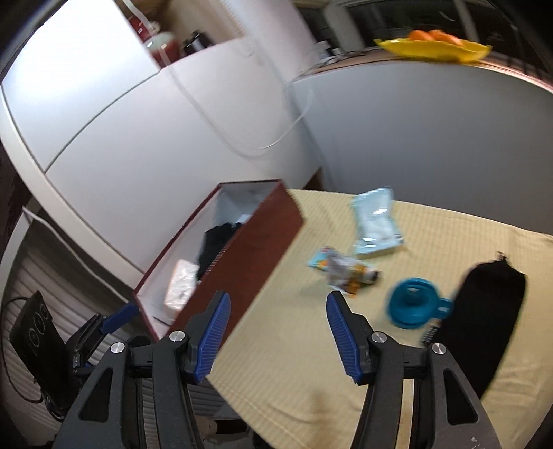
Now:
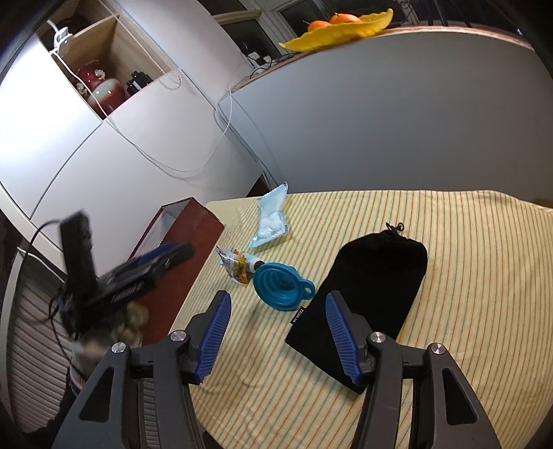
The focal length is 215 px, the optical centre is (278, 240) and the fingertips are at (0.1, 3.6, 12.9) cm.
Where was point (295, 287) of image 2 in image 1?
[429, 305]
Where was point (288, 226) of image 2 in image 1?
[399, 235]
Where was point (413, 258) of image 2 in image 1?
[522, 287]
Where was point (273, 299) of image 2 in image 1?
[400, 315]
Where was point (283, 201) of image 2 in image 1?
[387, 206]
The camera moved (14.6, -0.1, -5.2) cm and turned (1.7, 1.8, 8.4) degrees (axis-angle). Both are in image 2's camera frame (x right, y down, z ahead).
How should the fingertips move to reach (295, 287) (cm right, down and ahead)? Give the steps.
In image 1: (429, 305)
Lens distortion: too large to triangulate
Estimated depth ≈ 24.8 cm
Right of the camera ≈ 2.0 cm
Down from the camera ≈ 5.6 cm
Offset = (right, down, depth) - fingertips = (2.0, 5.6, 24.8) - (0.1, 3.6, 12.9) = (1.9, 2.0, 11.9) cm
Between the fingers? no
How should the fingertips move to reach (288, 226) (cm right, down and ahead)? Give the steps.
In image 1: (399, 235)
Lens distortion: too large to triangulate
Estimated depth ≈ 32.7 cm
Right of the camera = (x - centre x) * depth / focal length = (288 - 278) * 32.7 / 215 = 1.5 cm
Down from the camera = (y - centre y) * depth / focal length = (226 - 240) * 32.7 / 215 = -2.1 cm
Offset = (right, down, depth) - fingertips = (1.5, -2.1, 32.7) - (0.1, 3.6, 12.9) = (1.4, -5.7, 19.8) cm
Between the fingers? no
